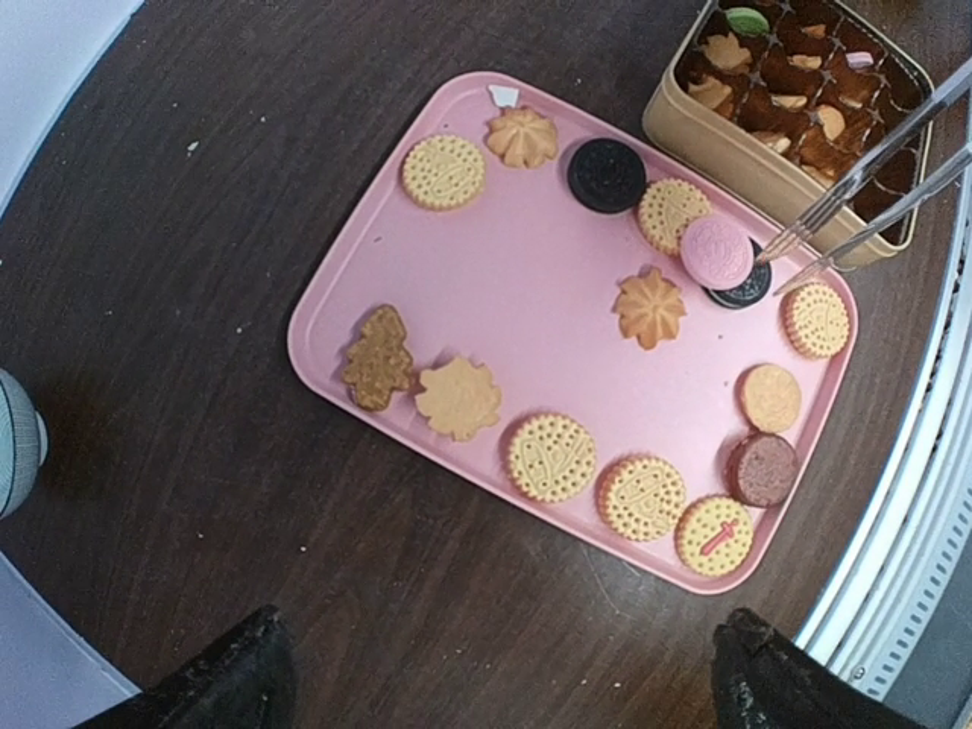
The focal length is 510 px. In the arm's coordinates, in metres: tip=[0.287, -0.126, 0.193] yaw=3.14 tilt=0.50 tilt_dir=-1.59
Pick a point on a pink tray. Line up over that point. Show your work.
Pink tray: pixel (504, 281)
Going straight down, the gripper lands at: (502, 502)
Offset right in the picture: about 0.001 m
Offset up in the picture: about 0.122 m
Picture right, in the arm's axes = (cos(yaw), sin(yaw)) = (cos(3.14), sin(3.14)) = (-1.000, 0.002)
Picture up, in the arm's axes = (-sin(yaw), cos(yaw)) = (-0.002, -1.000)
Move = offset right * picture right + offset up * picture up = 0.001 * (-1.000, 0.002) + 0.122 * (-0.002, -1.000) = (-0.001, -0.122) m
Goal = tip + move = (0.287, -0.126) + (-0.001, -0.122) = (0.286, -0.248) m
Distance to move = sqrt((-0.001)^2 + (-0.122)^2) = 0.122 m
Lined up already (within 0.02 m)? 0.122 >= 0.02, so no
